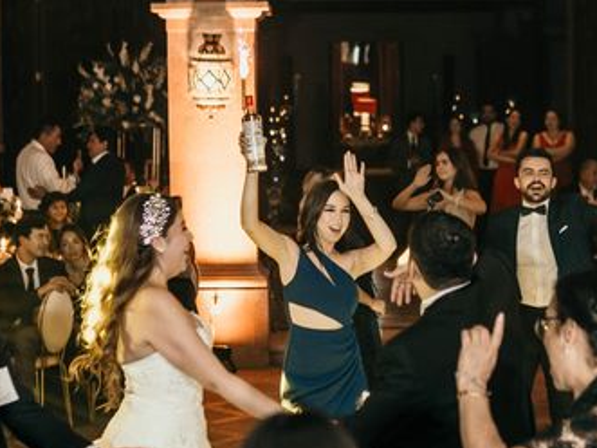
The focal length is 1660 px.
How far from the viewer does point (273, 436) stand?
2162 millimetres

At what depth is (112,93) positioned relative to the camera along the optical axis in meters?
14.9

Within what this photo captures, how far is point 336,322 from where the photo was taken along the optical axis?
20.1 feet

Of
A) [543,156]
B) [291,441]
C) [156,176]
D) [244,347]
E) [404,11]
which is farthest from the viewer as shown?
[404,11]

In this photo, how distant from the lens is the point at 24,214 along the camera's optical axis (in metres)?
11.3

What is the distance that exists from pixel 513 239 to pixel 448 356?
12.2 ft

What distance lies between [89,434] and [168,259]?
4.35 metres

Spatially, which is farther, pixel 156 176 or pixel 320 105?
pixel 320 105

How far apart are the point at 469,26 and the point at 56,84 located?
21.3 feet

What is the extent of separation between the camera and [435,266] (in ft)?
15.1

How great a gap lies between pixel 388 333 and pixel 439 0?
27.9 feet

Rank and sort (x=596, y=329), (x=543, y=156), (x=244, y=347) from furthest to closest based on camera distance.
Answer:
(x=244, y=347), (x=543, y=156), (x=596, y=329)

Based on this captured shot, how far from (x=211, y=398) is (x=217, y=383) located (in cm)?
564

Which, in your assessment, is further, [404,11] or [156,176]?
[404,11]

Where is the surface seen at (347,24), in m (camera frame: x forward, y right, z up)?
(21.47, 0.63, 2.58)

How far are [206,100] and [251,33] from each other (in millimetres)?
568

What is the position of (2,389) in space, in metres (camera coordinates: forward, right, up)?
(4.33, -0.76, -0.42)

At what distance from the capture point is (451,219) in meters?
4.65

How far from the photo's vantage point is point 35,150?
12636 mm

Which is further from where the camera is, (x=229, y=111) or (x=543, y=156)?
(x=229, y=111)

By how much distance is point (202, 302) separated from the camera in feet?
37.5

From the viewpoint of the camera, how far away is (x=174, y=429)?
4.95 meters

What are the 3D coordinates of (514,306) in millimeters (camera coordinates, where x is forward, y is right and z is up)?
(4772, 625, -237)
